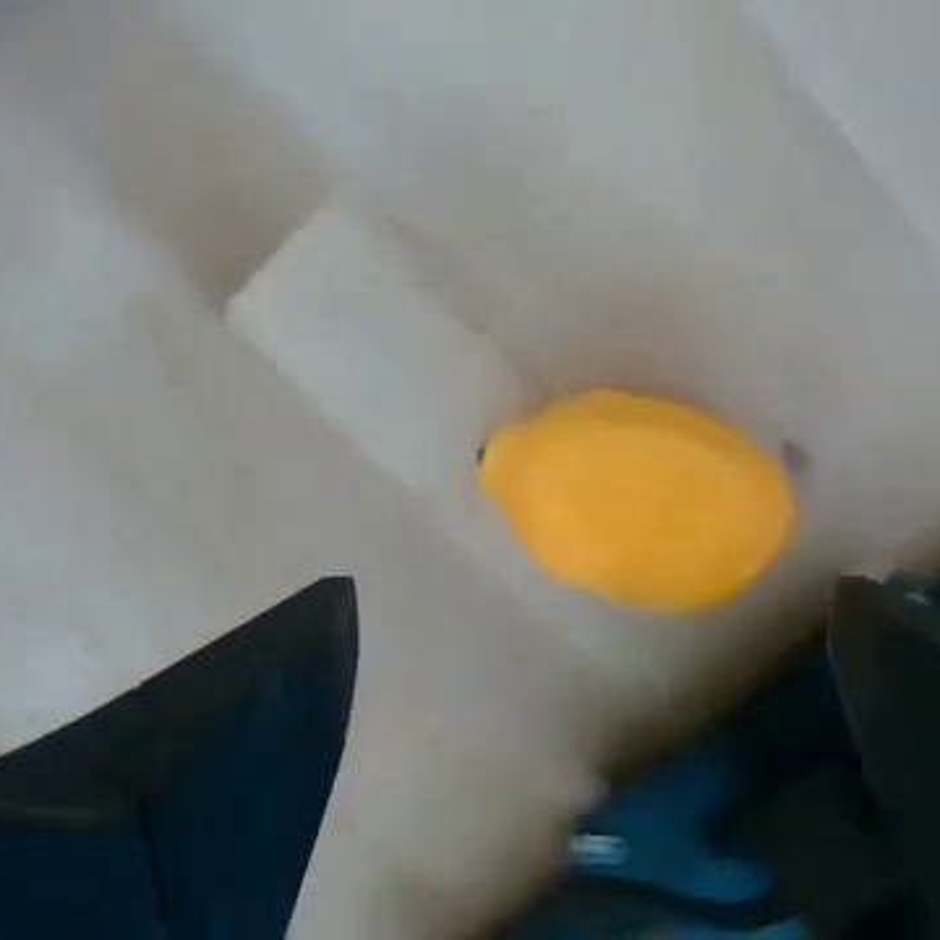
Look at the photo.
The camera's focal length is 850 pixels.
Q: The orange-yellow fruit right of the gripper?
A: yes
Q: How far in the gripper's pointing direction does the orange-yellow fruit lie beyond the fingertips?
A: About 2.8 inches.
